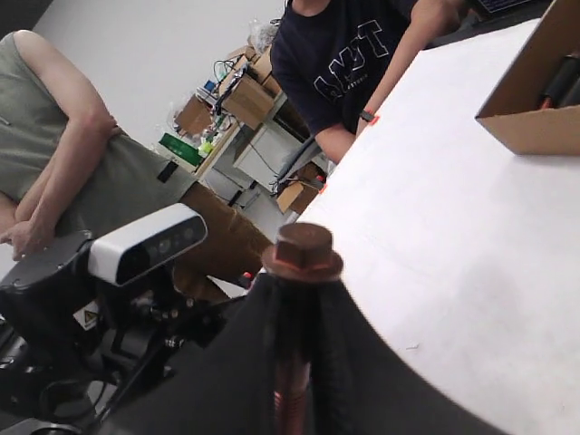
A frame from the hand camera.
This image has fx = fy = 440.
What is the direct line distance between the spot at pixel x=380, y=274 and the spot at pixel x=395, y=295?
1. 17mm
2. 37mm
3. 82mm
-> 2
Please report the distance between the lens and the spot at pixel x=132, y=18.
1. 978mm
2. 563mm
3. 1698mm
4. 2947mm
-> 4
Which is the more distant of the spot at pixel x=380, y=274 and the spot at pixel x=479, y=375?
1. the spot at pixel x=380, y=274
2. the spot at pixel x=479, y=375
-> 1
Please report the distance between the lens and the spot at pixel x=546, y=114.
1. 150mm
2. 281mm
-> 2
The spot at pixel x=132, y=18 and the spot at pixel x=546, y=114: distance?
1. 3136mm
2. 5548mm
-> 1
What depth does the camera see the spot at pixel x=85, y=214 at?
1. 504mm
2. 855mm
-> 2
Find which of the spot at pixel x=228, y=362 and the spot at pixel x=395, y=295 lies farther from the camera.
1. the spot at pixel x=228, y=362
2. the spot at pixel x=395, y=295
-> 2
